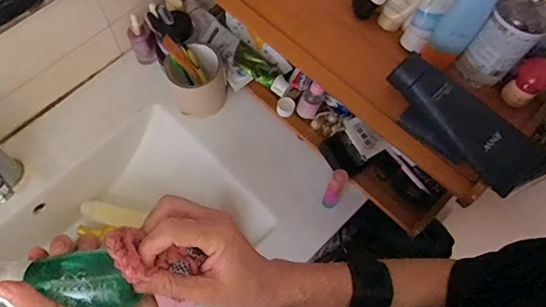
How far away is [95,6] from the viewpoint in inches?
24.95

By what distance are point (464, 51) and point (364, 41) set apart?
0.11 meters

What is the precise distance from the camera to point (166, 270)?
0.33m

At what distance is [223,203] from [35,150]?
30.9 centimetres

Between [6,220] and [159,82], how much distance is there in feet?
1.02

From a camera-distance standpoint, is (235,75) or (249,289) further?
(235,75)

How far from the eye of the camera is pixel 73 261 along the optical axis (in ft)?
1.06

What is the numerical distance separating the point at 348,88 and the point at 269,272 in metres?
0.26

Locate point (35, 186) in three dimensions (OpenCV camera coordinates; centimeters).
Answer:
(-37.1, 5.1, 64.6)

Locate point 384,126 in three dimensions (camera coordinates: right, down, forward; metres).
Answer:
(0.128, -0.031, 0.511)

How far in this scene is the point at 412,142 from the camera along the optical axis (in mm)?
501

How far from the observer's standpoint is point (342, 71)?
0.53 m

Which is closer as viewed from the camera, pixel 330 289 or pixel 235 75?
pixel 330 289

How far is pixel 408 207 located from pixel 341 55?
0.791ft

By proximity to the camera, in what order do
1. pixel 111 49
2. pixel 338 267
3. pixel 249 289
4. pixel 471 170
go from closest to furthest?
1. pixel 249 289
2. pixel 338 267
3. pixel 471 170
4. pixel 111 49

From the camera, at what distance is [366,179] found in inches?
25.58

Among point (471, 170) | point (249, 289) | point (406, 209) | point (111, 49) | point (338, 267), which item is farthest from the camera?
point (111, 49)

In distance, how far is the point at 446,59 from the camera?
20.43 inches

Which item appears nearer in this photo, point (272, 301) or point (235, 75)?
point (272, 301)

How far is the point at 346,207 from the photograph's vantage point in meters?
0.64

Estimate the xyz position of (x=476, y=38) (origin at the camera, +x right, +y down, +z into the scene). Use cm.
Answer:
(21.9, -12.5, 48.6)

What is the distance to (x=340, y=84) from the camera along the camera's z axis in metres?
0.53

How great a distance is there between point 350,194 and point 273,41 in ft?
0.81
